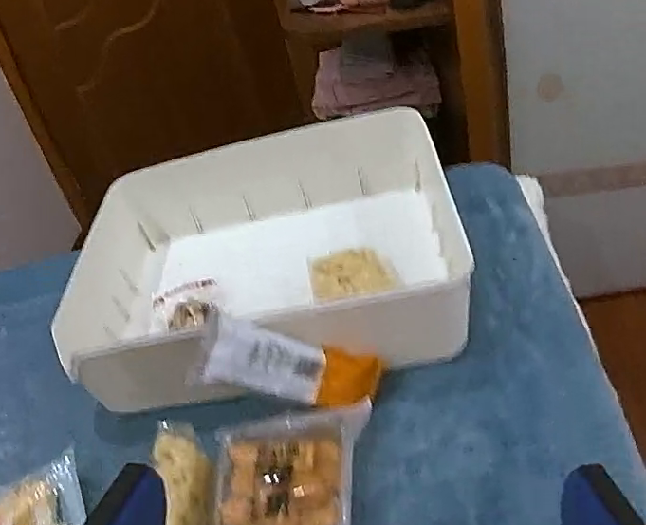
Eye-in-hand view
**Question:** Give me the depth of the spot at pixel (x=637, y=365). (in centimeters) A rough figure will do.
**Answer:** Around 112 cm

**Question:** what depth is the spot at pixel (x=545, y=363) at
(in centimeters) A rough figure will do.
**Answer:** Around 39 cm

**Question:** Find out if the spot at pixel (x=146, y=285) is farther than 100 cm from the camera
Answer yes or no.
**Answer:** No

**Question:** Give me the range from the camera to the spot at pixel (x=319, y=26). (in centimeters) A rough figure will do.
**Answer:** Around 99 cm

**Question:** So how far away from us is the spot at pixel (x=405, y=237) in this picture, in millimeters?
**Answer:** Around 533 mm

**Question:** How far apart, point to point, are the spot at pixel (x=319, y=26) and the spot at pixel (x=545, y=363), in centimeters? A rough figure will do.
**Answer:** Around 80 cm

